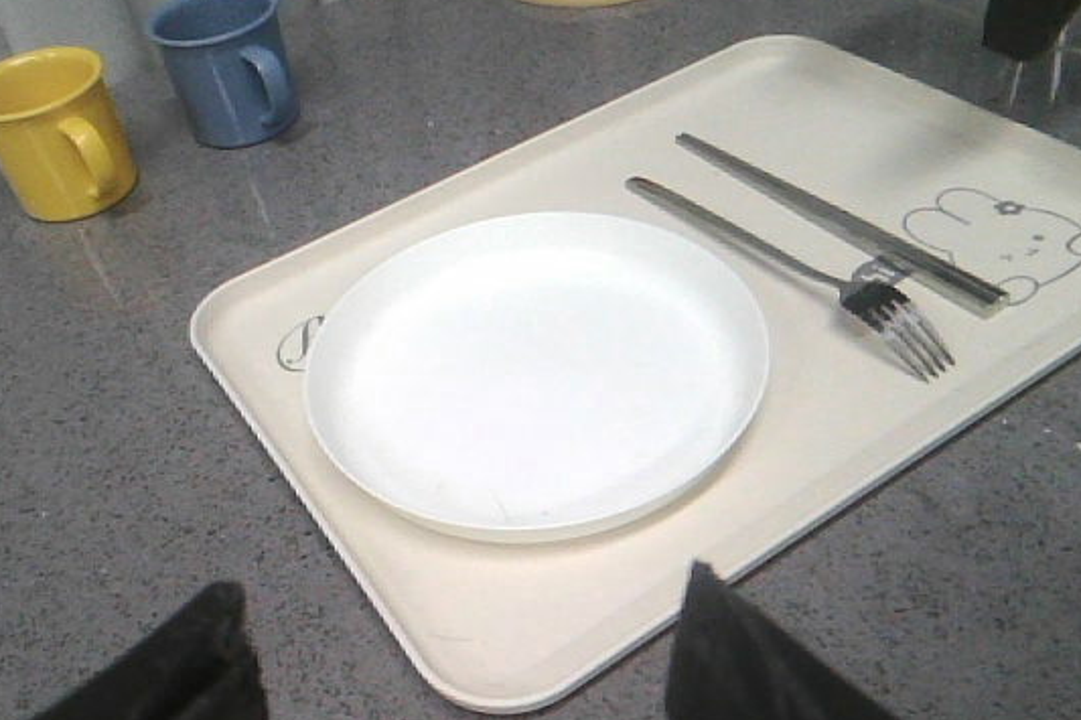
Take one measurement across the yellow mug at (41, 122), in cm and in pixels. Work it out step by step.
Physical span ~ 9.1 cm
Endpoints: (20, 56), (73, 218)
Span in the image = sqrt((73 - 20)**2 + (218 - 56)**2) = 170 px
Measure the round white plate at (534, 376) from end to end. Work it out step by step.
Physical span ~ 18.0 cm
Endpoints: (307, 377), (765, 377)
Span in the image = 765 - 307 = 458 px
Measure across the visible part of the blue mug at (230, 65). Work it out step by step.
Physical span ~ 6.7 cm
Endpoints: (170, 77), (285, 55)
Span in the image = sqrt((285 - 170)**2 + (77 - 55)**2) = 117 px
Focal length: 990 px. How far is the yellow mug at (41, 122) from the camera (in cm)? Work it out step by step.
Depth = focal length * physical span / span in the image = 990 * 9.1 / 170 = 53.0 cm
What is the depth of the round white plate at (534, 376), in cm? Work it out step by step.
Depth = focal length * physical span / span in the image = 990 * 18.0 / 458 = 38.9 cm
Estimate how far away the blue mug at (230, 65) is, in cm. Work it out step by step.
Depth = focal length * physical span / span in the image = 990 * 6.7 / 117 = 56.7 cm
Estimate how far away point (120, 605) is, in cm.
36.1
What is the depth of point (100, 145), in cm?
51.5
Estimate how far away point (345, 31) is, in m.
0.674
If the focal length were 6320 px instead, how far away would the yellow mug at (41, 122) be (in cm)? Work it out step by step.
Depth = focal length * physical span / span in the image = 6320 * 9.1 / 170 = 338.3 cm
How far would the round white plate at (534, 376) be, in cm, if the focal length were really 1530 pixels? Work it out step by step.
Depth = focal length * physical span / span in the image = 1530 * 18.0 / 458 = 60.1 cm
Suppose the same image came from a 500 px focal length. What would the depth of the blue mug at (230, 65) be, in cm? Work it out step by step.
Depth = focal length * physical span / span in the image = 500 * 6.7 / 117 = 28.6 cm
